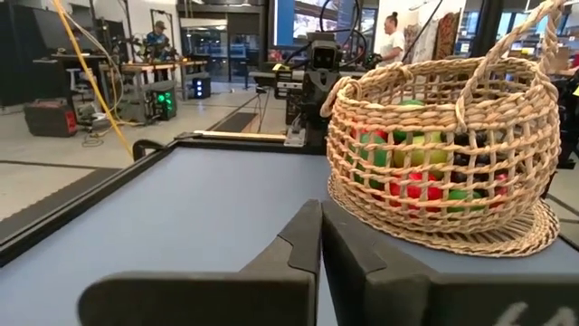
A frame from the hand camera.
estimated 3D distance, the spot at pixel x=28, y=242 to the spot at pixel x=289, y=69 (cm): 49.7
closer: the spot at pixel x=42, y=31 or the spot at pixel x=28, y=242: spot at pixel x=28, y=242
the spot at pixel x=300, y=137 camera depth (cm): 80.1
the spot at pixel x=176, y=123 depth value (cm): 455.1
